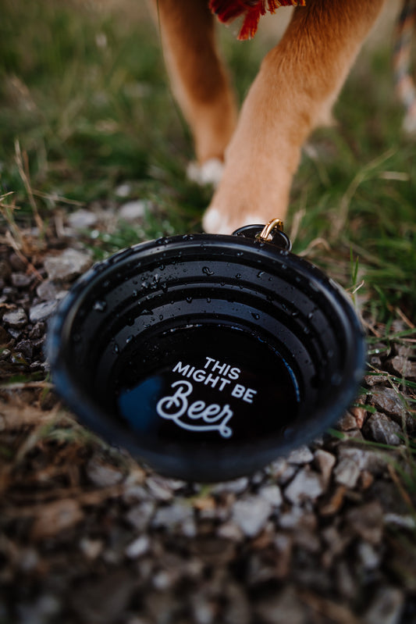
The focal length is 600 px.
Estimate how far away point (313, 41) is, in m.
0.260
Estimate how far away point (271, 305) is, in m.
0.260
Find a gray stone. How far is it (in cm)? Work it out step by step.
Location: (67, 264)
Edges: (46, 270), (90, 258)
Size in the image = sqrt((90 - 46)**2 + (270 - 258)**2) = 46 px
Physical size ~ 2.4 cm
Depth = focal length * physical size / size in the image = 600 * 2.4 / 46 = 31.3 cm
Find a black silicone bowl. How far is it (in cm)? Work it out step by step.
Location: (207, 352)
Edges: (48, 350), (364, 352)
Size in the image = sqrt((364 - 48)**2 + (352 - 350)**2) = 316 px
Physical size ~ 13.0 cm
Depth = focal length * physical size / size in the image = 600 * 13.0 / 316 = 24.7 cm
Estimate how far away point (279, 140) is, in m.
0.280
